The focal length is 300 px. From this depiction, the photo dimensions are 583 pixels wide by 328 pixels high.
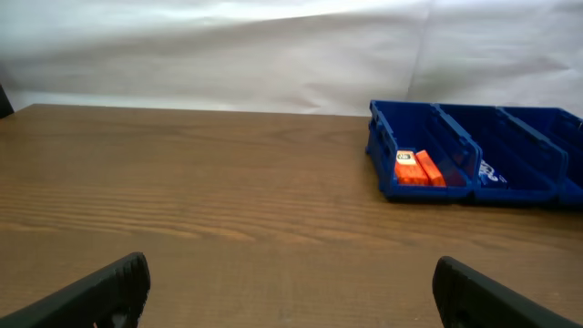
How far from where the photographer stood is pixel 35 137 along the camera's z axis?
1.642 feet

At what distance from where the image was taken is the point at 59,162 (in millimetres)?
435

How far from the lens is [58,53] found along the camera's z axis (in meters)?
0.546

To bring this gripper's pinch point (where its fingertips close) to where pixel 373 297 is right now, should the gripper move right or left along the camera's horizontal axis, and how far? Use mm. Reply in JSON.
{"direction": "right", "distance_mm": 81}

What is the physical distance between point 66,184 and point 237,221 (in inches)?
9.73

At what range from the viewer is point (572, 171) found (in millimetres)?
406

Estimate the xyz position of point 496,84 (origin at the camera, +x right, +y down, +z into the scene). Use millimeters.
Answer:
(392, -149, 541)

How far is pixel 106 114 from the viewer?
58.4 cm

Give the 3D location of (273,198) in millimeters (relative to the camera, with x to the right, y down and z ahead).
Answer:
(-15, 43, 381)

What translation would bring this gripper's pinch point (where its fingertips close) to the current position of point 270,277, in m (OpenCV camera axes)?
(-0.015, 0.072, 0.186)

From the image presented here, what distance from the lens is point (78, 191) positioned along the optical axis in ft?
1.250

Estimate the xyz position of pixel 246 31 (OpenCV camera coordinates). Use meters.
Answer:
(-0.066, -0.230, 0.507)

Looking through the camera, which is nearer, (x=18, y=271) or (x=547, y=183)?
(x=18, y=271)

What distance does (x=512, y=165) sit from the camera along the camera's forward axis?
400mm

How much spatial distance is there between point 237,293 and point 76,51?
1.801 feet

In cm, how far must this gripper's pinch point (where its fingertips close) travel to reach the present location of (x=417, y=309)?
21.9

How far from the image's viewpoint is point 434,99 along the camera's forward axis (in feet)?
1.835

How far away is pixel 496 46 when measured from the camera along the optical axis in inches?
19.85

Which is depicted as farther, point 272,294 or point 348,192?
point 348,192

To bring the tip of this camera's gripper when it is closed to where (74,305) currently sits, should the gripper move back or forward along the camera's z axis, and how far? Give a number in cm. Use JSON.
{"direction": "back", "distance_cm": 2.6}

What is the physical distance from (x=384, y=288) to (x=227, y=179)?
243 mm

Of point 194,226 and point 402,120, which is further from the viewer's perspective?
point 402,120

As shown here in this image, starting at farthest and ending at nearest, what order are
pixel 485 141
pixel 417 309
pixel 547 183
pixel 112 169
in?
1. pixel 485 141
2. pixel 112 169
3. pixel 547 183
4. pixel 417 309

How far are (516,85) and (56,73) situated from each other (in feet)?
2.869

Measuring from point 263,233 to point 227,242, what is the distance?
41 millimetres

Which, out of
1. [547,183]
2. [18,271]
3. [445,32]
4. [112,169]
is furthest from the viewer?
[445,32]

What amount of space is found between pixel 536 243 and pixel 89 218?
51.0cm
